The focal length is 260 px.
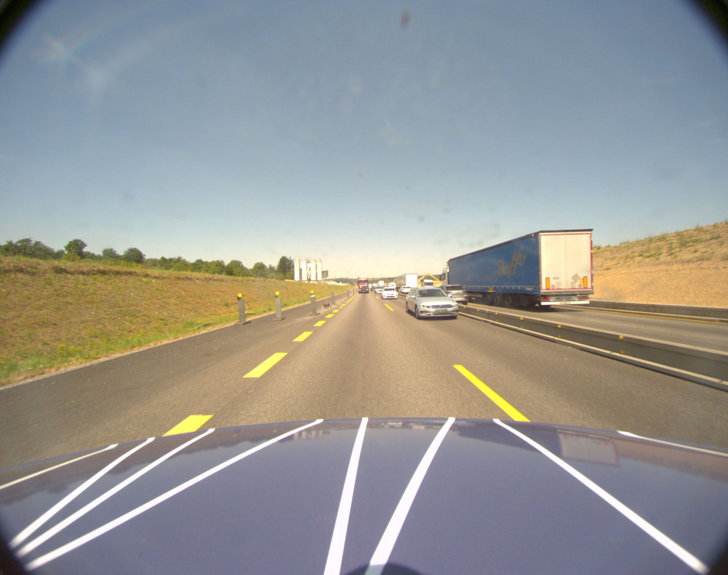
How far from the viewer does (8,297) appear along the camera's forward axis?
28.8 feet

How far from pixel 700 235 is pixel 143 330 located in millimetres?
68722

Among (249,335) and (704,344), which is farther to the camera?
(249,335)

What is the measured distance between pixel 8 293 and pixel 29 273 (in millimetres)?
1789

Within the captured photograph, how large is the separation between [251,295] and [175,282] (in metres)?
7.70

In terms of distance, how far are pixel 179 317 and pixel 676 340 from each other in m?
19.5

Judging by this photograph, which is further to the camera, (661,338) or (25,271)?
(25,271)

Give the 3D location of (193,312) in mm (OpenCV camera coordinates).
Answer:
(-10246, 1294, 15214)

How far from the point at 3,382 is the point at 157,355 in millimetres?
2464

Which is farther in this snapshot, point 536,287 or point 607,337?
point 536,287

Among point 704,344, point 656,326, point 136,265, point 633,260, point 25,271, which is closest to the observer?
point 704,344

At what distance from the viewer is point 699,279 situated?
28725 mm

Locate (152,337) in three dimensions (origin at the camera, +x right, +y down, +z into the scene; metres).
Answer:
(-8.53, 1.89, 10.24)

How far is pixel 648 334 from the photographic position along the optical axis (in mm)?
7643

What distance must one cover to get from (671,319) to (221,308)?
2344 cm

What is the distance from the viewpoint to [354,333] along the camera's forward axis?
9.22 meters

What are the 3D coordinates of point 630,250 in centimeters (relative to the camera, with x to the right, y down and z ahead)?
(5083, -767, 4909)

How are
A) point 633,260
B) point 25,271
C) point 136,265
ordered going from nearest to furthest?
point 25,271, point 136,265, point 633,260

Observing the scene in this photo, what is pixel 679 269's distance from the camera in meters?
32.3

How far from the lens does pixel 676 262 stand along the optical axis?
34.0m

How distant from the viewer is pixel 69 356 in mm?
7399

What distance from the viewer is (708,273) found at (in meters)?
28.7

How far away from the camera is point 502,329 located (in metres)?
8.69
